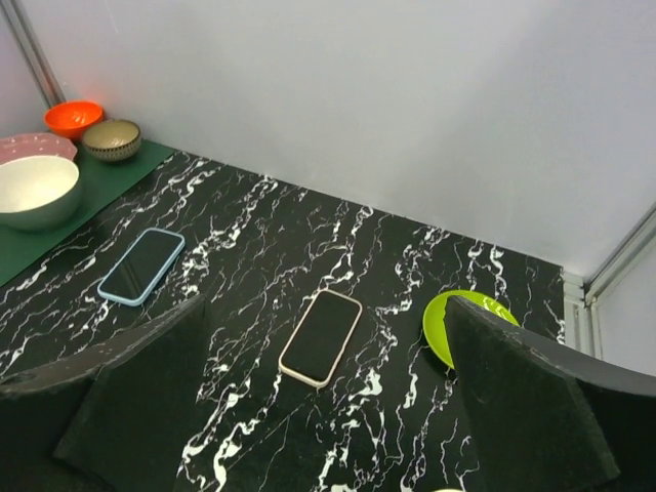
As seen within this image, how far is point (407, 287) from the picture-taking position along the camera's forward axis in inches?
26.47

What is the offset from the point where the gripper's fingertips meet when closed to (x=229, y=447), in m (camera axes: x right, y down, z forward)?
(-0.123, 0.219, 0.333)

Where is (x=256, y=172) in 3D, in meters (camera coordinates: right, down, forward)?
(-0.161, -0.166, 0.857)

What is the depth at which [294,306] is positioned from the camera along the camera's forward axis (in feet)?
2.062

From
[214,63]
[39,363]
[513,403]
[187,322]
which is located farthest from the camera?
[214,63]

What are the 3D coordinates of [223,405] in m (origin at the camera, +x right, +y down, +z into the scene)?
(-0.140, 0.200, 0.517)

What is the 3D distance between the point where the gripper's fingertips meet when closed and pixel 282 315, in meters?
0.481

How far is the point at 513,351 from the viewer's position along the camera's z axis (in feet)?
0.303

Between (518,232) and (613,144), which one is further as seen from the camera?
(518,232)

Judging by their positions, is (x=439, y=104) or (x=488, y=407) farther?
(x=439, y=104)

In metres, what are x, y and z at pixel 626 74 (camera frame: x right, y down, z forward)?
(0.377, -0.225, 0.508)

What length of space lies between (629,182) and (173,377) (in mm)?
704

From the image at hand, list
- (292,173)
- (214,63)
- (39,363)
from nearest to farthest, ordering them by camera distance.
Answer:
(39,363) < (214,63) < (292,173)

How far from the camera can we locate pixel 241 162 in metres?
0.853

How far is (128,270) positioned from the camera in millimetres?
650

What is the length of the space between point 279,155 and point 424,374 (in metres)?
0.495

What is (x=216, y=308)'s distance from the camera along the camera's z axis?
617mm

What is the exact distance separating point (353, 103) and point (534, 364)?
645 millimetres

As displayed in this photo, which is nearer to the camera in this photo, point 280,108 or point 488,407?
point 488,407

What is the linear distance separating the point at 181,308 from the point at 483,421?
9.6 cm

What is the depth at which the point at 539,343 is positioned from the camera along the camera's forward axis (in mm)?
95

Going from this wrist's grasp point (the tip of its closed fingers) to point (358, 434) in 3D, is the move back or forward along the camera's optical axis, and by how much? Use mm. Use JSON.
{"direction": "forward", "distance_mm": 355}

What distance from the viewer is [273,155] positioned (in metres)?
0.809

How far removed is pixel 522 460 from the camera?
3.49 inches

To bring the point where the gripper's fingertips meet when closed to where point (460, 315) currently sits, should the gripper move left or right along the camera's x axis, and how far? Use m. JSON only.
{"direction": "right", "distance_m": 0.044}

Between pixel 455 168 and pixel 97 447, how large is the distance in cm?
68.2

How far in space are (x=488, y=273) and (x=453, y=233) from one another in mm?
107
